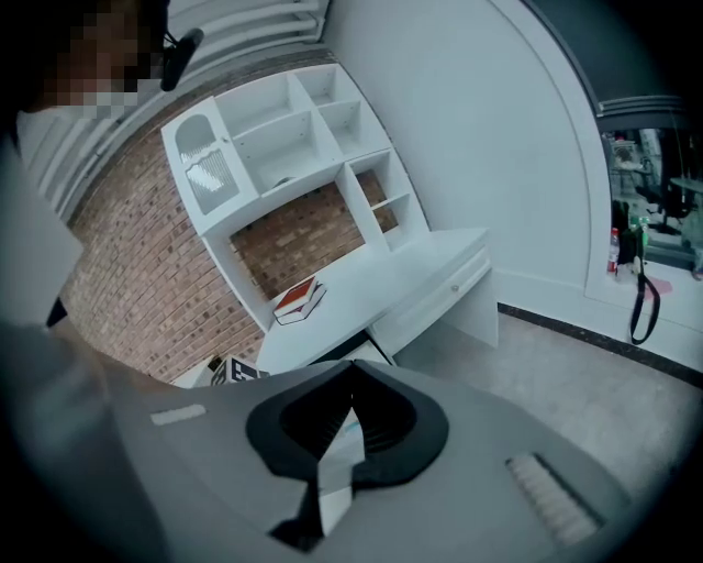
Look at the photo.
**How far do you reckon the spot at (369, 273) is from the spot at (247, 200)? Give it in cm. Roughly is fine. Format: JSON**
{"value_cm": 59}

**Less than 30 cm between the lens and the spot at (444, 170)? Format: JSON**
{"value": false}

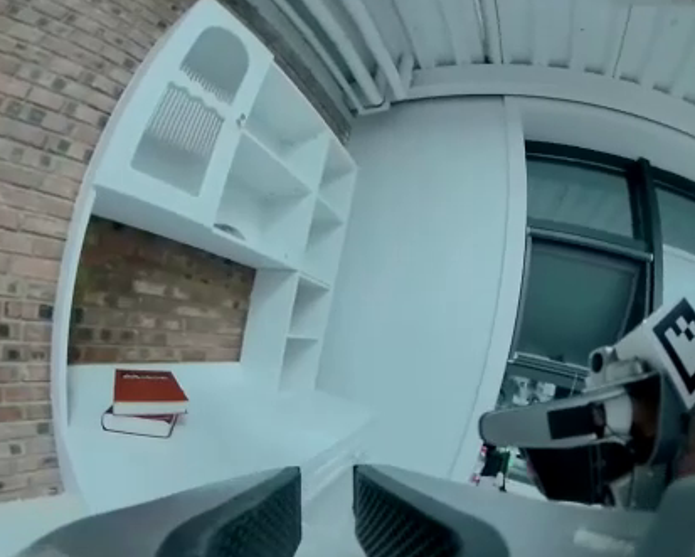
**How far do you reckon the spot at (414, 211) is from the spot at (184, 318)? Give it in cm. Roughly is fine. Format: JSON**
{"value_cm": 127}

**Less than 70 cm between the lens and the spot at (433, 228)? Format: JSON**
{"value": false}

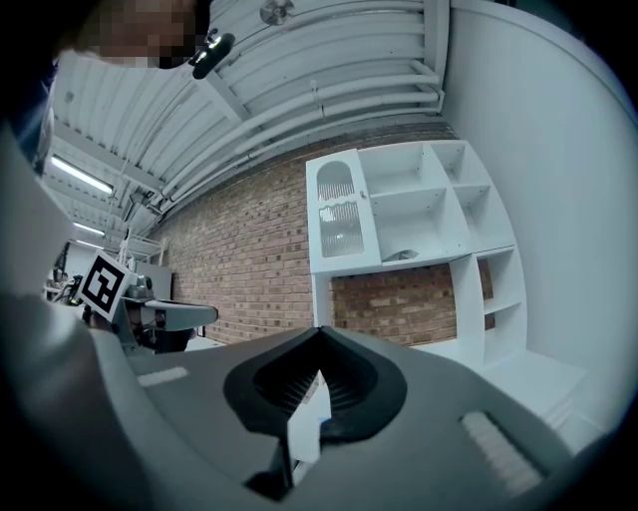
**How far do you reckon the spot at (272, 143) is from the spot at (279, 151)? Give it in cm. Roughly is fine. Format: JSON**
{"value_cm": 13}

**Less than 50 cm between the lens and the spot at (322, 223)? Format: JSON**
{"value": false}

